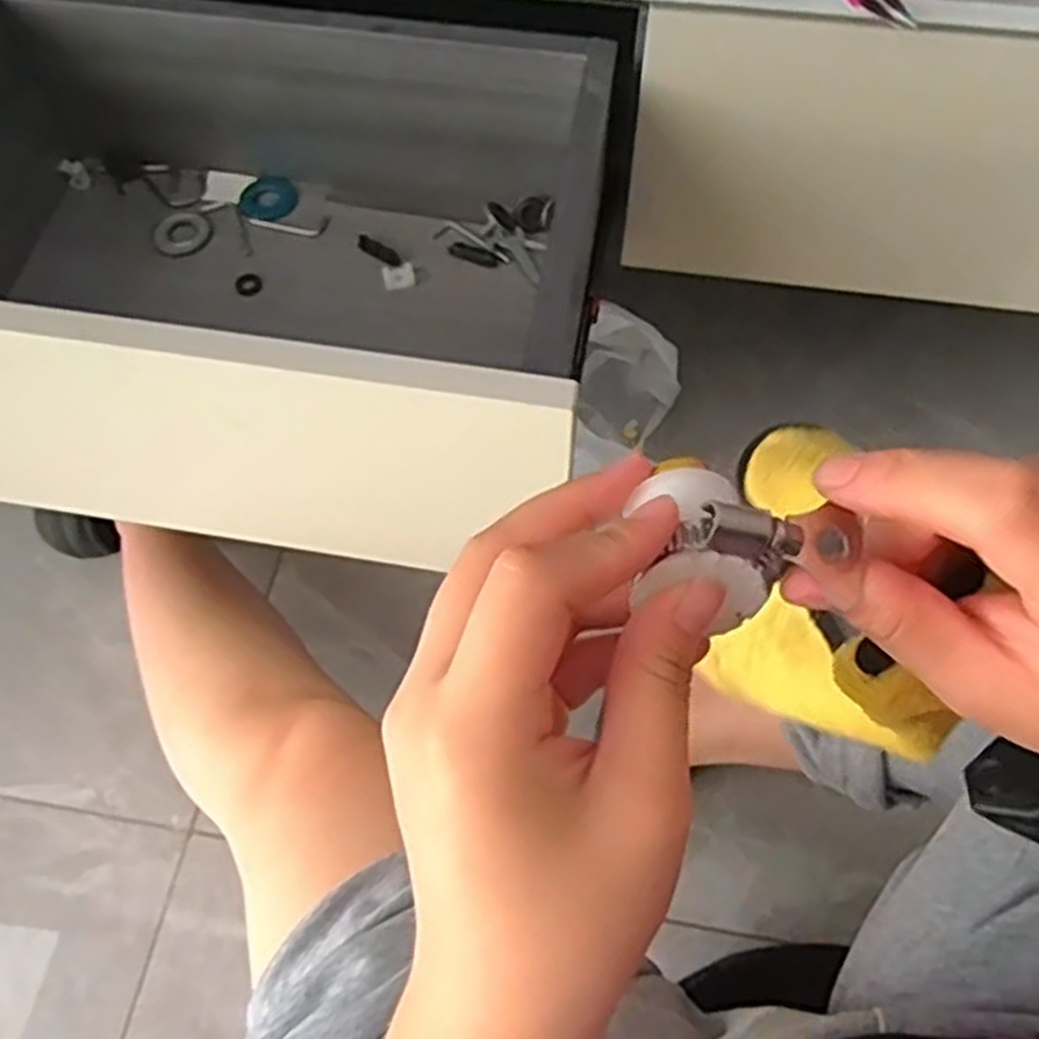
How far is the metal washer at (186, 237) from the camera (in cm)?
69.2
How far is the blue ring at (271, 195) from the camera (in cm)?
71.4
